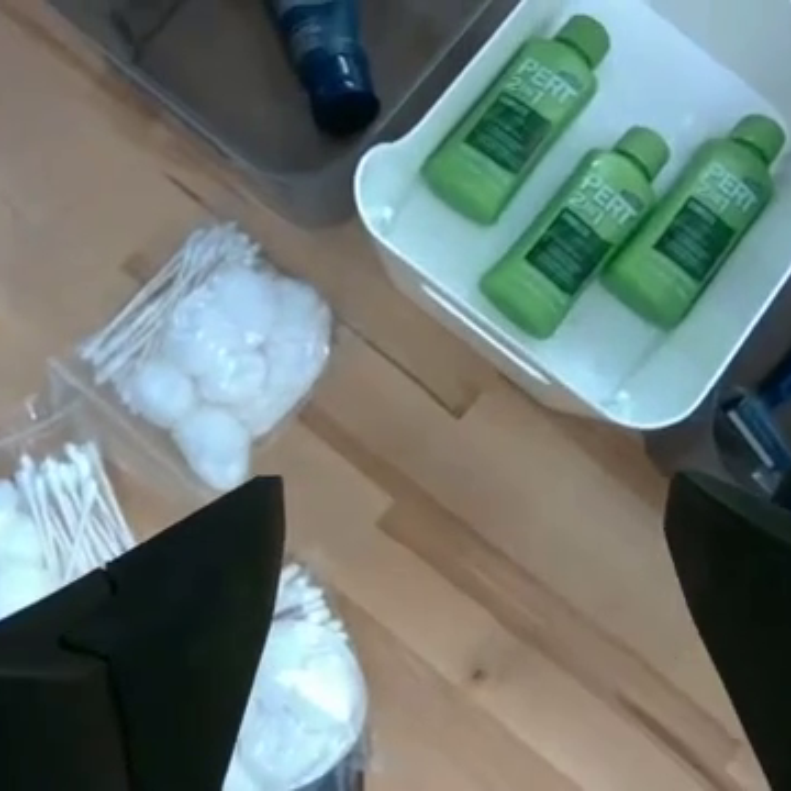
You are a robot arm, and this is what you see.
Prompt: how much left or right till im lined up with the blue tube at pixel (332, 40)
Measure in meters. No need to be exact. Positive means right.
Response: -0.05

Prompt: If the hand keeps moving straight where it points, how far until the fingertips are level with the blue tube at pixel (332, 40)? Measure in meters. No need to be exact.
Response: 0.23

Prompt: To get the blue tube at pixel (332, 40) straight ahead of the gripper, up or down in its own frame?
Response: up

